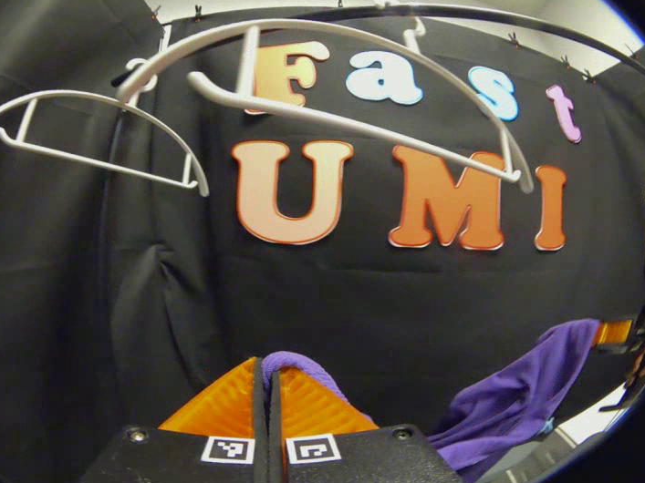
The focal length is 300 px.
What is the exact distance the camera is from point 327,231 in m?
0.778

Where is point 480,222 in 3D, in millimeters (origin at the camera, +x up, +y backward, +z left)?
(50, -742, -452)

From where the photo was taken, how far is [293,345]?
813 mm

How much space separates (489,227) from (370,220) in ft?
1.168

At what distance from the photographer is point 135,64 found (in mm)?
255

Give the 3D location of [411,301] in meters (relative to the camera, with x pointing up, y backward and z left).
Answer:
(-0.190, -0.780, -0.255)

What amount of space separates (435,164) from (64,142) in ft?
2.932

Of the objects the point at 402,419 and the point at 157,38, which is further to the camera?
the point at 402,419

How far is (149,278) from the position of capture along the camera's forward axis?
2.336 feet

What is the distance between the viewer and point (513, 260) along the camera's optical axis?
74.1 centimetres

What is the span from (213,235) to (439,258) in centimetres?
65.7

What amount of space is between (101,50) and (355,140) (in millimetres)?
731

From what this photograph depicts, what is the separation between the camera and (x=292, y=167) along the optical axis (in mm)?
766

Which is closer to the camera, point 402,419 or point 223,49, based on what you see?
point 223,49

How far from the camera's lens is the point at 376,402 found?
0.815 metres

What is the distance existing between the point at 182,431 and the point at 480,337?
0.925m

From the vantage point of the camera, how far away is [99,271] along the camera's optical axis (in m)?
0.520

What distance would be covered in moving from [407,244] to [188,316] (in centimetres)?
69.1

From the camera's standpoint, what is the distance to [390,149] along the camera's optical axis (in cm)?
74.6

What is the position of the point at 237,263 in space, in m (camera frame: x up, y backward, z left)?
(-0.075, -0.807, 0.240)
